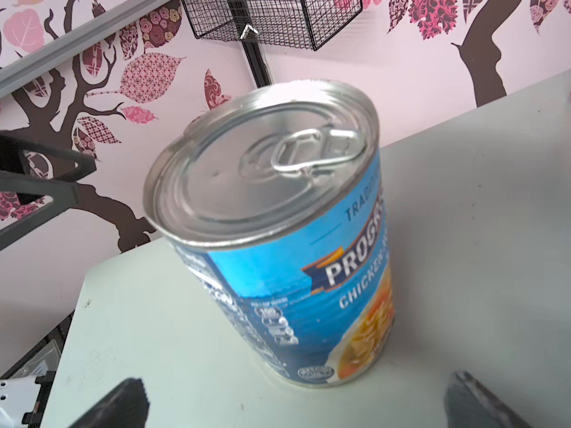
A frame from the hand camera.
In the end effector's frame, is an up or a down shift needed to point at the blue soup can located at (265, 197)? Shift up.
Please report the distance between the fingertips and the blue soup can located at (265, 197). Distance is 0.055m.
